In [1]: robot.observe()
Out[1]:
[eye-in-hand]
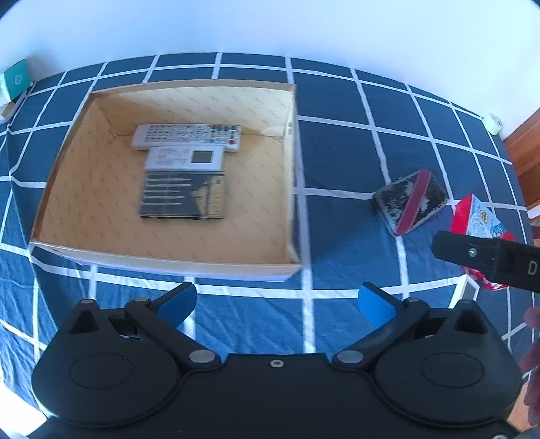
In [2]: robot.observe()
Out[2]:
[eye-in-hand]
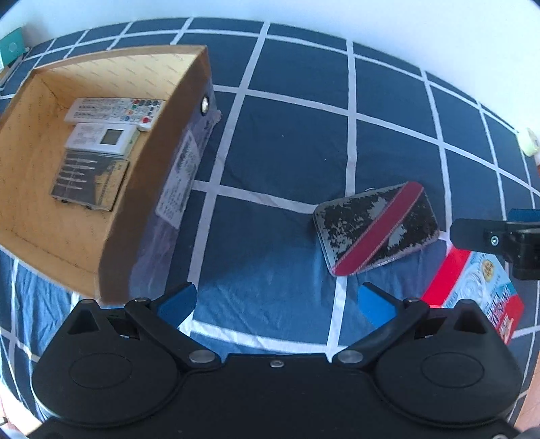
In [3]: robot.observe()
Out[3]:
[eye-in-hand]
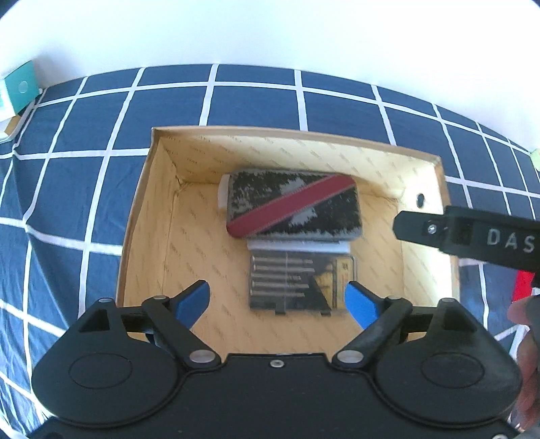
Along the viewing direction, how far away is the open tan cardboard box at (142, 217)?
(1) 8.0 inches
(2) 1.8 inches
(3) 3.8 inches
1
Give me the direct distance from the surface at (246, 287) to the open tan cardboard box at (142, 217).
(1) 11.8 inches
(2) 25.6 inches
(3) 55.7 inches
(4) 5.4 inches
4
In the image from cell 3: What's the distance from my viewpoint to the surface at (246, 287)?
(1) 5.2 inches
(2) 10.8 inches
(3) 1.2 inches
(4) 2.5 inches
2
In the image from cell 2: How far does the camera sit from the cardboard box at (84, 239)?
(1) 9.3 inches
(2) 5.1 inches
1
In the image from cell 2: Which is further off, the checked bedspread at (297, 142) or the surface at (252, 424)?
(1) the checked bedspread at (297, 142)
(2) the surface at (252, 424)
1
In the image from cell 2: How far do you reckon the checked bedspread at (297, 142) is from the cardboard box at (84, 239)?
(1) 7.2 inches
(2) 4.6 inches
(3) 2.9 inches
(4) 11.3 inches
4
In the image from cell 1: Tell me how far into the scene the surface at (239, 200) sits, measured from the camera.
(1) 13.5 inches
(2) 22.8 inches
1
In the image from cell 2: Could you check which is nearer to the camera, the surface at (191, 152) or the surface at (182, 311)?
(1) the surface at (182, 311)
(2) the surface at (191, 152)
1
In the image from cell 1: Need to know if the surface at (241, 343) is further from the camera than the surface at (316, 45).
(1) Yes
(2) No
2
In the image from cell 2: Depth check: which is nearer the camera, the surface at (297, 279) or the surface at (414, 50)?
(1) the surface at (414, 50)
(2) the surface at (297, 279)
2
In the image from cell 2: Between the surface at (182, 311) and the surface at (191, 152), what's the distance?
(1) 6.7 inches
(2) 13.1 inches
1
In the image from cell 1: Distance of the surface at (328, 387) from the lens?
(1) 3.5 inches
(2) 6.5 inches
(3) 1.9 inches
3
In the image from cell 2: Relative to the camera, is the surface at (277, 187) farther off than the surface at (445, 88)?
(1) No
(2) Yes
1
